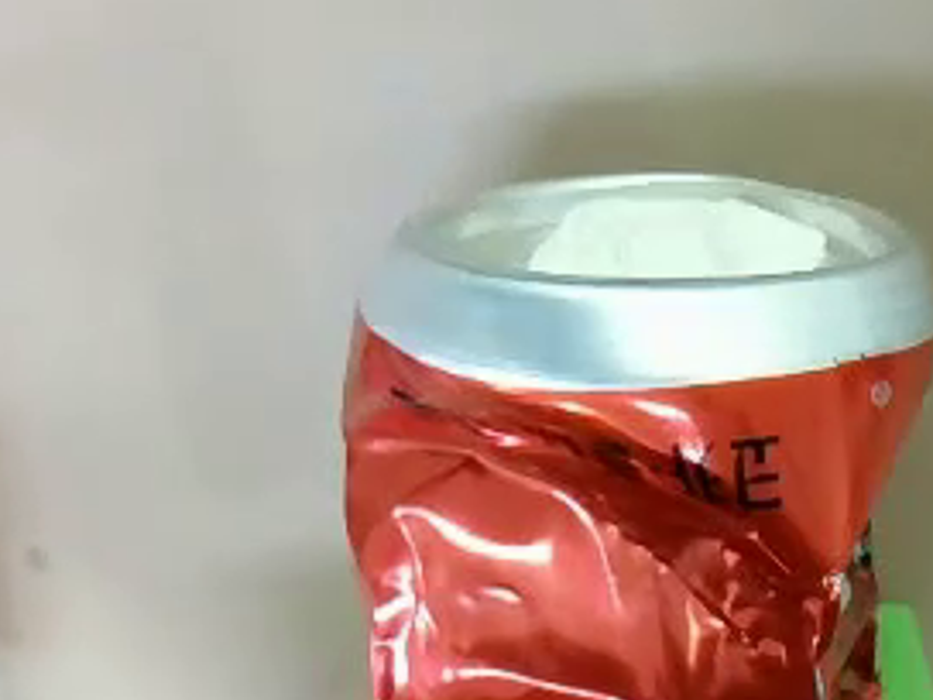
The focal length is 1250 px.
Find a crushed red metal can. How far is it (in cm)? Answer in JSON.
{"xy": [615, 475], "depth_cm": 10.5}
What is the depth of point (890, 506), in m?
0.149
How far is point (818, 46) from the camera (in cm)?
13.2
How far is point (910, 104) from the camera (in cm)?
13.4
